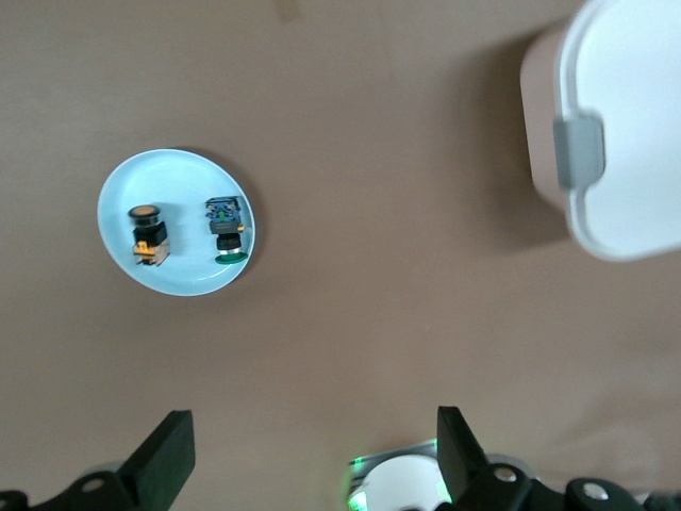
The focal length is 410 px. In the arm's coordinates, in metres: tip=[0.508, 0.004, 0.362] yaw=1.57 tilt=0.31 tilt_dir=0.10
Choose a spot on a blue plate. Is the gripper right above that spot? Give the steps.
Blue plate: pixel (173, 180)
Going straight down, the gripper lands at: (323, 192)
Gap right in the image ≈ -0.177 m
Gap up in the image ≈ 0.022 m
Image right, in the arm's axes = (cos(yaw), sin(yaw)) = (cos(1.57), sin(1.57)) = (0.001, 1.000)
Image up, in the arm's axes = (-sin(yaw), cos(yaw)) = (-1.000, 0.001)
Move = gap right × image right + gap up × image up = -0.177 × (0.001, 1.000) + 0.022 × (-1.000, 0.001) = (-0.022, -0.177) m
Target = tip + move = (0.508, 0.004) + (-0.022, -0.177) = (0.486, -0.173) m
Length of the move = √((-0.022)² + (-0.177)²) = 0.178 m
Lined up (within 0.02 m)? 0.178 ≥ 0.02, so no
